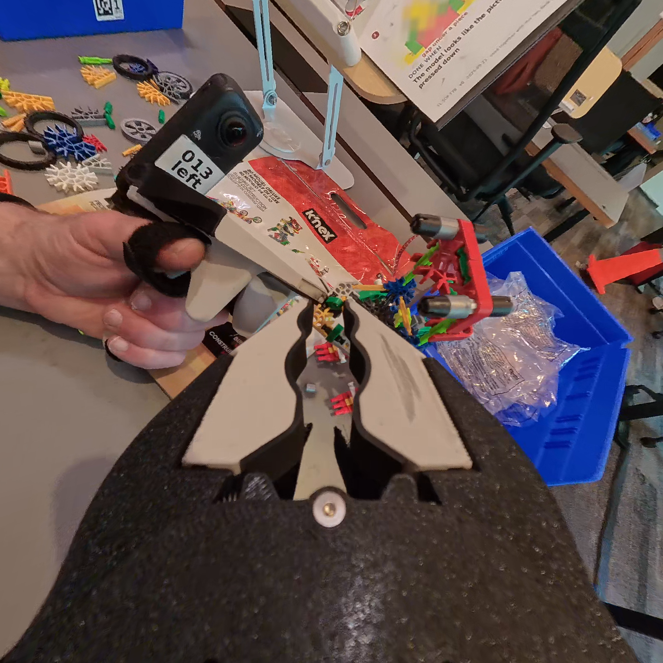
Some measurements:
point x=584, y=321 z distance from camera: 412 millimeters
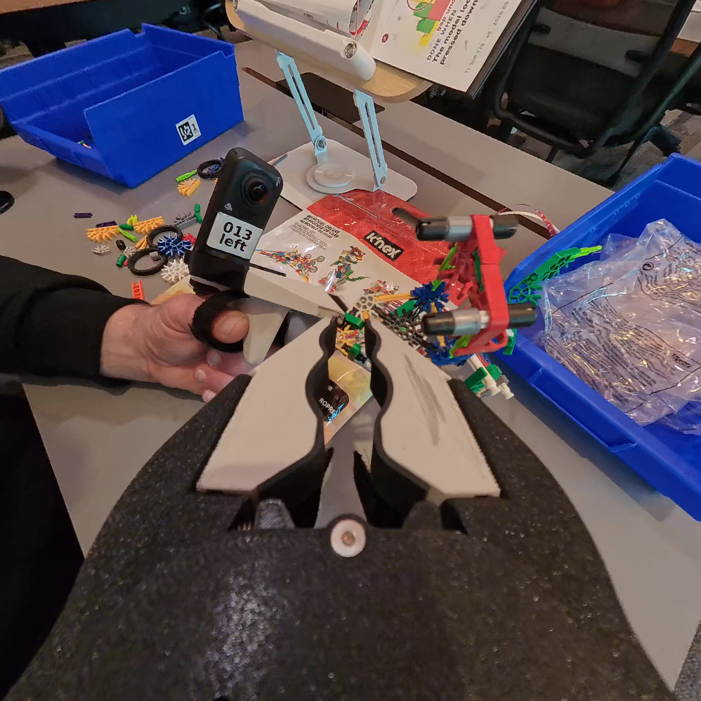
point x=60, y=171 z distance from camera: 471 millimeters
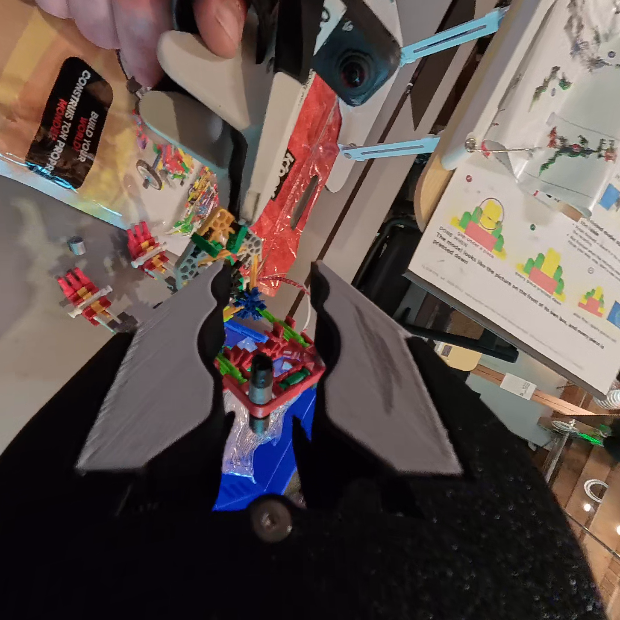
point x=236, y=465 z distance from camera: 404 millimeters
